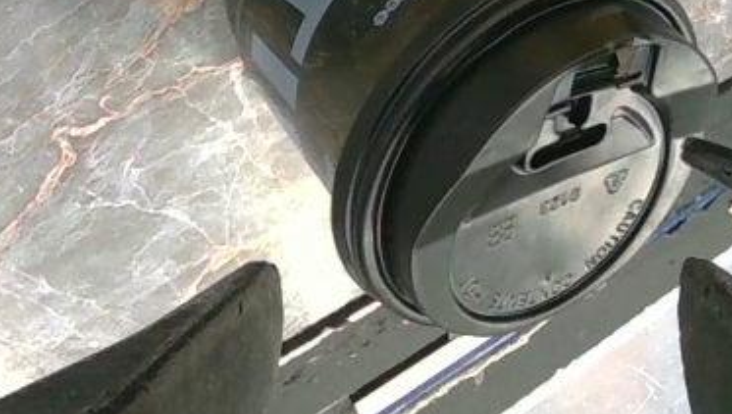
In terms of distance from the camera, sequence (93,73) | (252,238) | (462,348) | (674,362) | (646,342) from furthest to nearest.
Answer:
(674,362) → (646,342) → (462,348) → (252,238) → (93,73)

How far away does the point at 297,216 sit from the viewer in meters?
0.284

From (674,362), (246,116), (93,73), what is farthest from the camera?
(674,362)

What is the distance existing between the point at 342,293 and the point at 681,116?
6.50 inches

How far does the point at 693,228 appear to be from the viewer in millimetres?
418

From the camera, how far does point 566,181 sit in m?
0.172

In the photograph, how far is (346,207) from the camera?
0.161 m

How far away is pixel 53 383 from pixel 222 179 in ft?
0.547

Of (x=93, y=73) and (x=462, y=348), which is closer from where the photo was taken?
(x=93, y=73)

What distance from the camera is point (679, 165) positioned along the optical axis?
7.53 inches

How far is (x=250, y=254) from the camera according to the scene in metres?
0.283

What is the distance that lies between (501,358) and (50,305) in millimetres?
203

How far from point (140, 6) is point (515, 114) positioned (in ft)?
0.378

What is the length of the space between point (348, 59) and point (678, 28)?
0.067 m

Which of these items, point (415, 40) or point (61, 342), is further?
point (61, 342)

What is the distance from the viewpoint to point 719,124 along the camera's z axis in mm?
386

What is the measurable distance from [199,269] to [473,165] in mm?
146

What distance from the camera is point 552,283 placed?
0.195m

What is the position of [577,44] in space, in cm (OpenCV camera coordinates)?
(3.8, -2.9, 14.8)

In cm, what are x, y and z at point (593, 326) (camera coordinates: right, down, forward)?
(11.4, 6.0, 41.6)

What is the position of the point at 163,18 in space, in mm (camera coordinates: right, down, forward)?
(-51, -49, 225)

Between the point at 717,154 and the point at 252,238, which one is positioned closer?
the point at 717,154

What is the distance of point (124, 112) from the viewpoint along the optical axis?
0.768 feet
